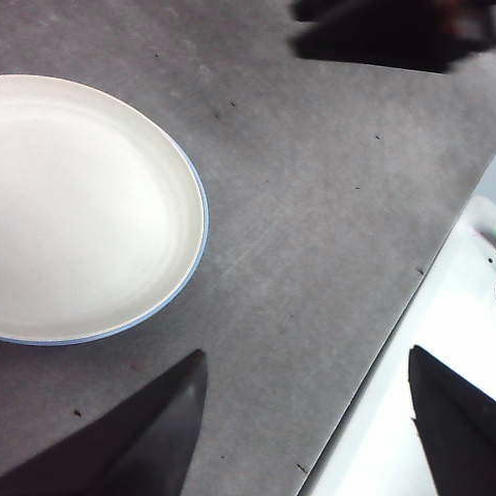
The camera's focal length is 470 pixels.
> my fingertips and the white plate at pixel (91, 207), less than 49 centimeters apart?
Yes
